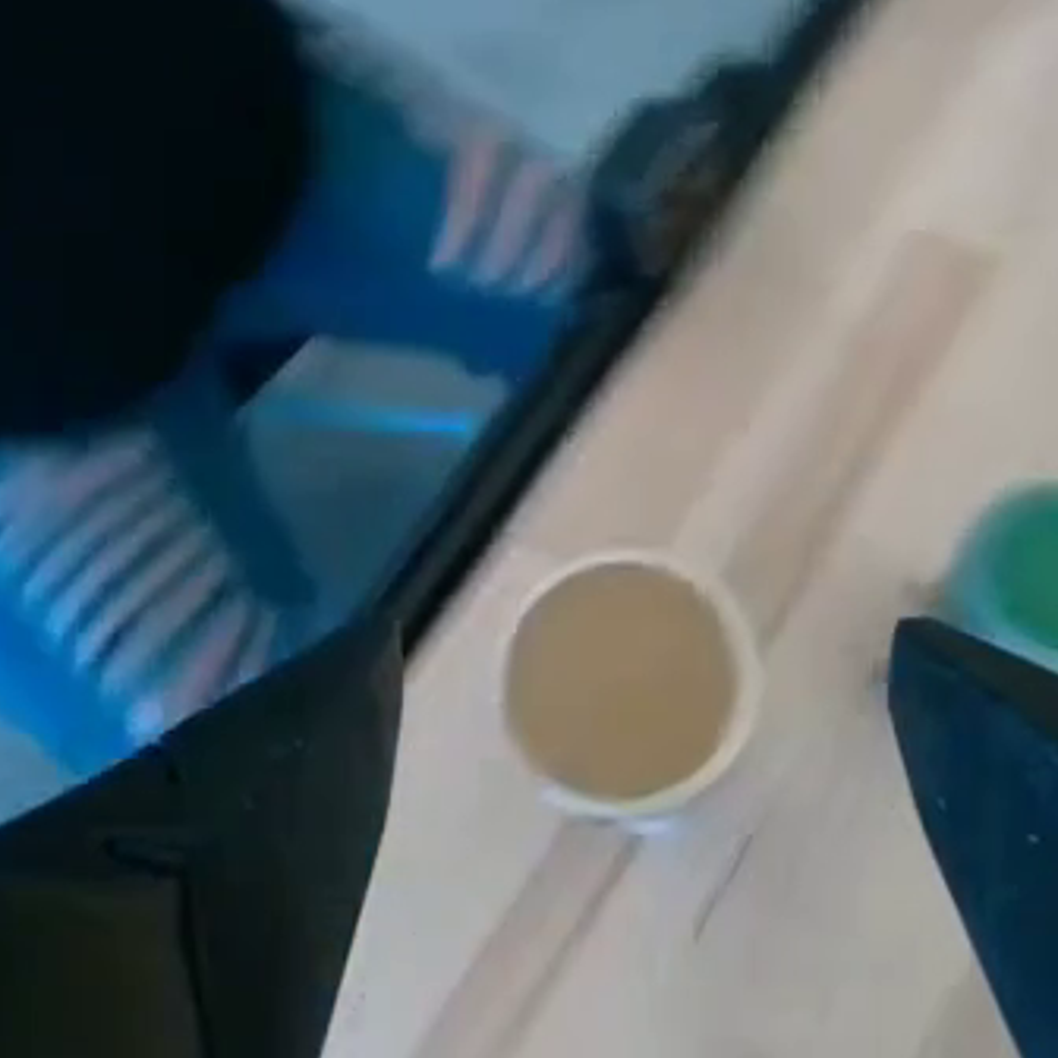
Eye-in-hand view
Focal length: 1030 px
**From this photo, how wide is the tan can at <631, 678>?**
58 millimeters

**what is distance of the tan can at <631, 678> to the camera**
225 millimeters

